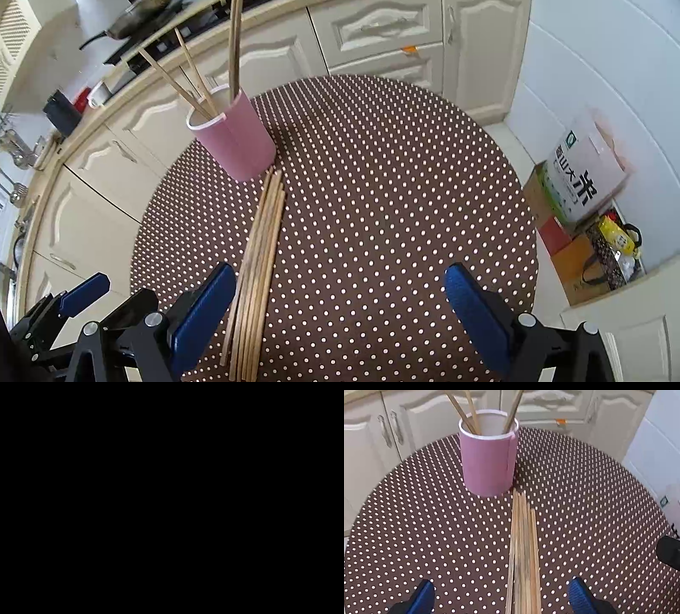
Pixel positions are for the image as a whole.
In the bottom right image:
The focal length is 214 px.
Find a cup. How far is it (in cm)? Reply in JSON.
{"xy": [488, 458], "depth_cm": 26.3}
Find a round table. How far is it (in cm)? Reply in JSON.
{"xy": [603, 505], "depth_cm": 33.2}
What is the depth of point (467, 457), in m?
0.275
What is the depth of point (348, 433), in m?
0.558
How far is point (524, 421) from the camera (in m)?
0.775
